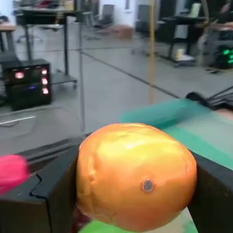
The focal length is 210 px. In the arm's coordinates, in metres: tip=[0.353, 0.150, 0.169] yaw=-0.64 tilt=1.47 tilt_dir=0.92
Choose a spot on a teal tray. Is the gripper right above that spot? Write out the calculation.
Teal tray: pixel (225, 140)
Spot straight below the gripper: (129, 155)
Gap right in the picture ≈ 0.234 m
Gap up in the picture ≈ 0.267 m
Picture right, in the arm's axes = (cos(yaw), sin(yaw)) = (cos(-0.64), sin(-0.64)) = (0.802, -0.597)
Picture up, in the arm's axes = (-sin(yaw), cos(yaw)) = (0.597, 0.802)
Move = gap right × picture right + gap up × picture up = 0.234 × (0.802, -0.597) + 0.267 × (0.597, 0.802) = (0.347, 0.074) m
New position = tip + move = (0.353, 0.150) + (0.347, 0.074) = (0.700, 0.224) m
Distance to move = √(0.347² + 0.074²) = 0.355 m
Lined up (within 0.02 m)? 0.355 ≥ 0.02, so no
